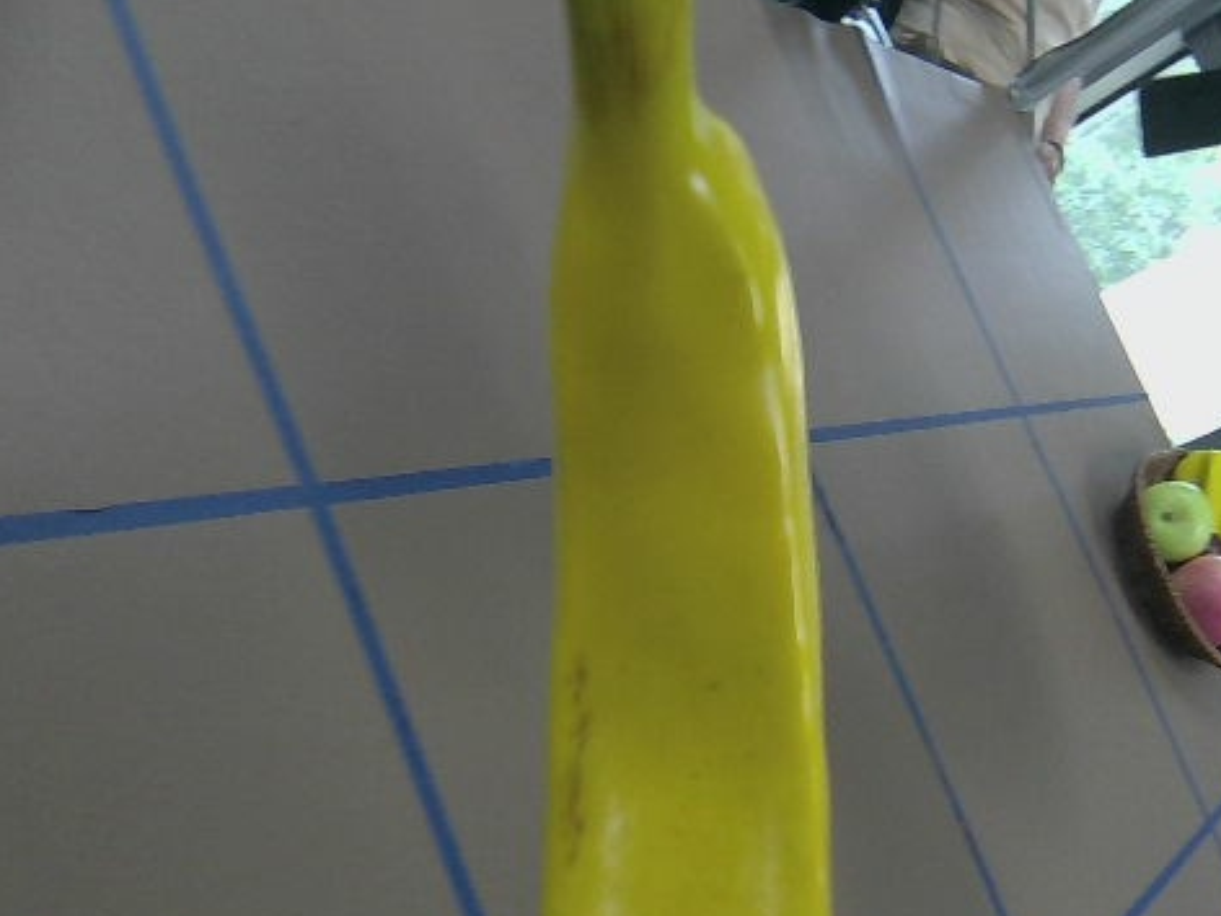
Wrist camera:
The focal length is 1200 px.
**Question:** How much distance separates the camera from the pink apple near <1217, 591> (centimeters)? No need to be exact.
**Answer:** Roughly 112 cm from the viewpoint.

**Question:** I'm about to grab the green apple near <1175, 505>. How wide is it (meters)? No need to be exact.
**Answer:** About 0.06 m across.

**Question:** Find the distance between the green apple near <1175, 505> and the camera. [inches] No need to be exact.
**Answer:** Maybe 45 in.

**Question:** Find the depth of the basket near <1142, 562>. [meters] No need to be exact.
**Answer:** About 1.15 m from the camera.

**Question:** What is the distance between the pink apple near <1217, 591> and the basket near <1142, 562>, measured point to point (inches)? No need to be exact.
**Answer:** About 3 in, straight-line.

